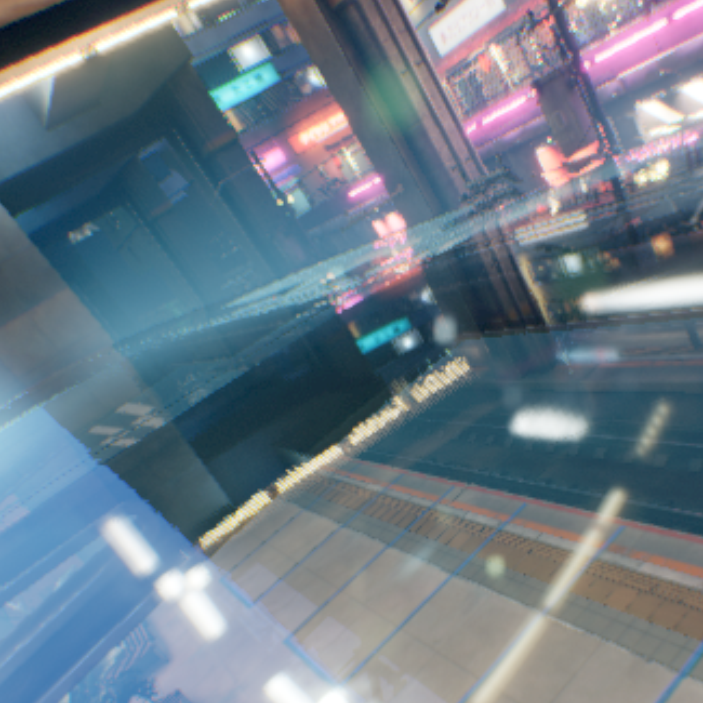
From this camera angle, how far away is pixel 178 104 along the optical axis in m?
30.8

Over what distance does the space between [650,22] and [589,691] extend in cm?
1350

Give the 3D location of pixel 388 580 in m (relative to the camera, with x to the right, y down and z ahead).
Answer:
(0.86, 5.23, 15.13)

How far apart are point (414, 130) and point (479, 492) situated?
9.57 m

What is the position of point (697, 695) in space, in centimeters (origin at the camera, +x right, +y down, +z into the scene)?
(451, 449, 786)

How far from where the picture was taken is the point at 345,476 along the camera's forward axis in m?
22.5

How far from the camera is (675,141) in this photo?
4.19 metres

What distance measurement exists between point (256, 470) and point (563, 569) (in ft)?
33.7

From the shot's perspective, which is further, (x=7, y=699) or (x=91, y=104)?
(x=91, y=104)

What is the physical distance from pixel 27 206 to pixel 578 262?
100ft

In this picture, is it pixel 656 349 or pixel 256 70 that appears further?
pixel 256 70

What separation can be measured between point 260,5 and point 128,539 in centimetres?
5414

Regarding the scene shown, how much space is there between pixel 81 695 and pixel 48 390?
6420mm

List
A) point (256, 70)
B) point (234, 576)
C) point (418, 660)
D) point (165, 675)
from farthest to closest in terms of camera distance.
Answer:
point (256, 70), point (234, 576), point (165, 675), point (418, 660)

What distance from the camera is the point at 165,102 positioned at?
31.4 m

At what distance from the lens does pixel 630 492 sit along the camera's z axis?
14742mm

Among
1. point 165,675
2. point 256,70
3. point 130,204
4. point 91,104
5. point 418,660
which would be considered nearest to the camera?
point 418,660

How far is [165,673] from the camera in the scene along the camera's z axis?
17.6 m

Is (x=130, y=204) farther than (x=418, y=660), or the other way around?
(x=130, y=204)

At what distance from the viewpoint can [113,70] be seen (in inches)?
1154

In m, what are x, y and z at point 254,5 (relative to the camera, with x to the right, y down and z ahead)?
(-5.66, -22.23, 52.26)

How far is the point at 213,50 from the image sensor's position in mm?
50296

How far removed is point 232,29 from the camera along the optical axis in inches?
2004
